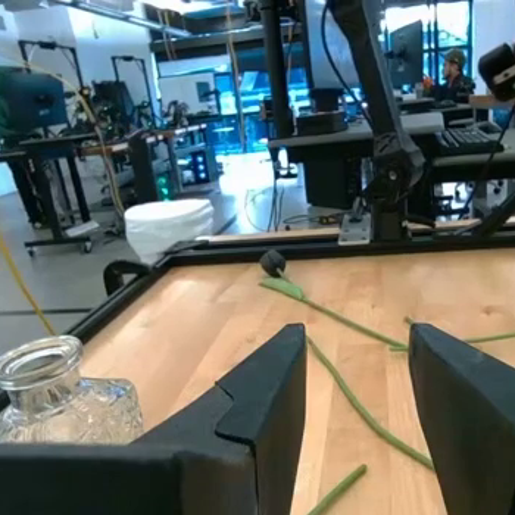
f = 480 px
How should I move, left or right, to get my gripper in line with the stem at (378,428)? Answer: right
How big a vertical shift, in the gripper frame, aims the gripper at the stem at (378,428)? [meters] No need to be exact. Answer: down 0.18
